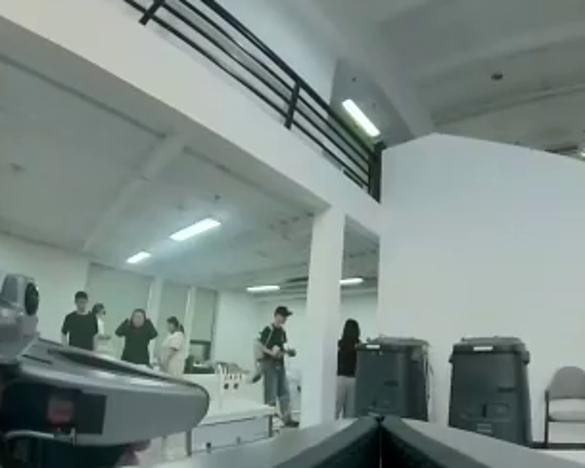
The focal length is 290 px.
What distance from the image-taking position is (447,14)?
368.2 cm

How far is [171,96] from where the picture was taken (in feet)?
5.98

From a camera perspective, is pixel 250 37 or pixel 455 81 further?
pixel 455 81

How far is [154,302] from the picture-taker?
241.56 inches

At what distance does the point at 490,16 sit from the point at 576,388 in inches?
209.49

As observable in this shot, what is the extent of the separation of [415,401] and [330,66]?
3.99m

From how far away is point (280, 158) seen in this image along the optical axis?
2.41 m

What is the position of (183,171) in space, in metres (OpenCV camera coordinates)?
(-1.117, -0.635, 3.024)

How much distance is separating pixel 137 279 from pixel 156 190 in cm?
357.6

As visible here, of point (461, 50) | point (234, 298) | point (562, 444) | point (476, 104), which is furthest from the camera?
point (234, 298)

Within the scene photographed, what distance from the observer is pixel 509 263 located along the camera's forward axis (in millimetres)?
2184

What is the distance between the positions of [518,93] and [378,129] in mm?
2981

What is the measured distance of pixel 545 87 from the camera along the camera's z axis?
3997 millimetres

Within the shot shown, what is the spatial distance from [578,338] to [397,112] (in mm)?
4221

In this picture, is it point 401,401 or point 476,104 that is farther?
point 476,104

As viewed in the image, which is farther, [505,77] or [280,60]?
[505,77]

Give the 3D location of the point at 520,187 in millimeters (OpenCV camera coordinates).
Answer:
(2238, -559, 2325)

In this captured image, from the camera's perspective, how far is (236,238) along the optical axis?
4450 millimetres

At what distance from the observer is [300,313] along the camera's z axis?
6239mm

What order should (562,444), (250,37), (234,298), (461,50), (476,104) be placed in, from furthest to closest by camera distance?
(234,298)
(476,104)
(461,50)
(250,37)
(562,444)

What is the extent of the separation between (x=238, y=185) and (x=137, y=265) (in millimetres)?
4108

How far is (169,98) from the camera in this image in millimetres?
1813

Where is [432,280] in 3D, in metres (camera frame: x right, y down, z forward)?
(1.411, 0.465, 2.675)
